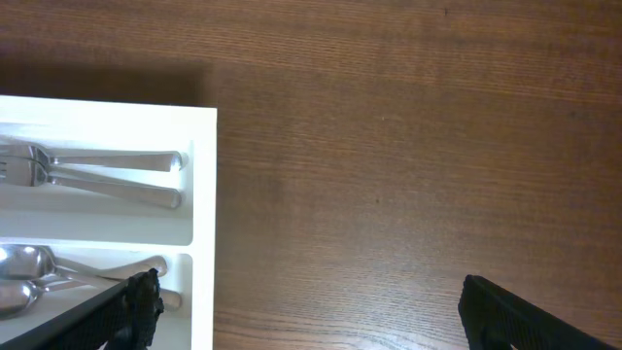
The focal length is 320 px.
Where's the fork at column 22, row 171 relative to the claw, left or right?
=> left
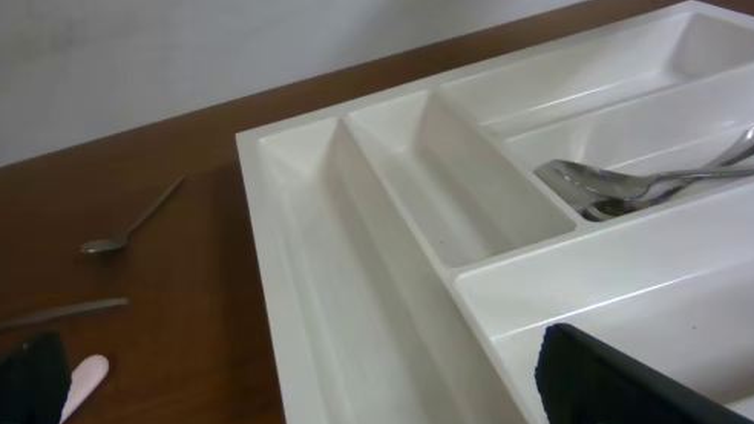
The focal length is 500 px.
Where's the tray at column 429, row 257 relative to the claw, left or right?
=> right
